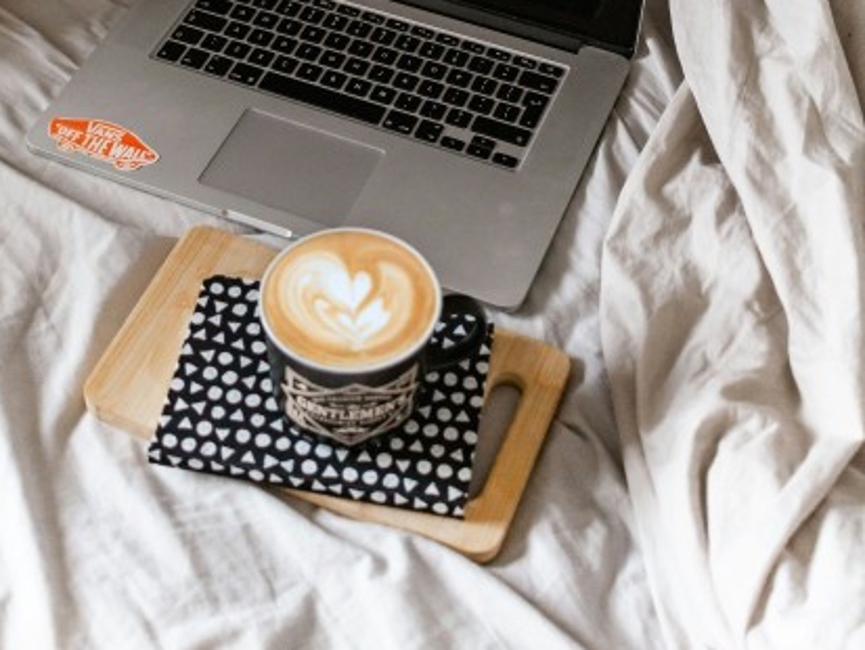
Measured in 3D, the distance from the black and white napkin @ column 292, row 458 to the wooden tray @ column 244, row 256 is 0.5 ft.
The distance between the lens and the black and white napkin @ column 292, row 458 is 4.5 ft.
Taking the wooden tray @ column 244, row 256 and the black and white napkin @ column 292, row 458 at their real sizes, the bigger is the wooden tray.
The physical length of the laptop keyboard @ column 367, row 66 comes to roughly 0.9 ft.
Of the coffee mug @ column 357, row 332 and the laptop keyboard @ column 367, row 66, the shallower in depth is the coffee mug.
